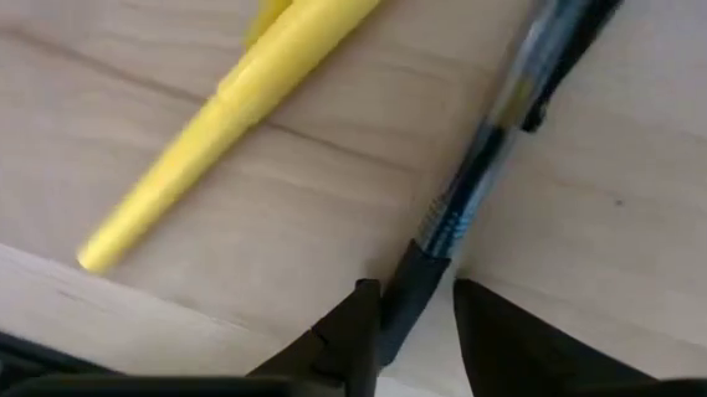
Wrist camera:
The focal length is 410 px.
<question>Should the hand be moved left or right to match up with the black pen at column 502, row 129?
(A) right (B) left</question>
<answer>A</answer>
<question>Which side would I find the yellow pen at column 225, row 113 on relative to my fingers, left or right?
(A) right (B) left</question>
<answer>B</answer>
